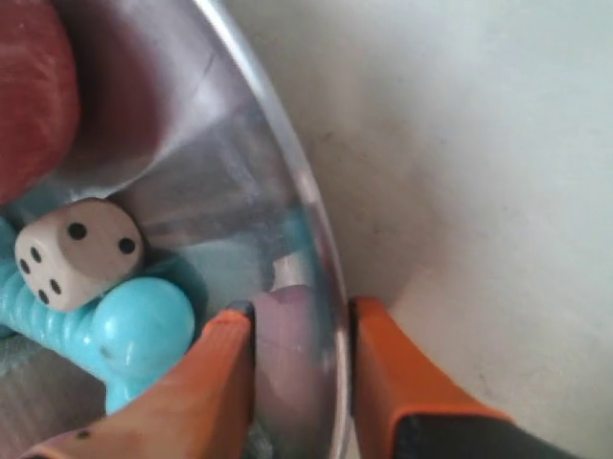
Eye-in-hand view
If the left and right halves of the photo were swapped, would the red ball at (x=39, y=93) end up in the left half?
no
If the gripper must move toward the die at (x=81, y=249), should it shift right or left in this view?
left
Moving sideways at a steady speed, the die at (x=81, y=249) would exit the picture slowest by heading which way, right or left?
right
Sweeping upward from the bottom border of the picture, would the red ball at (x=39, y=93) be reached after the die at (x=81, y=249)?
yes
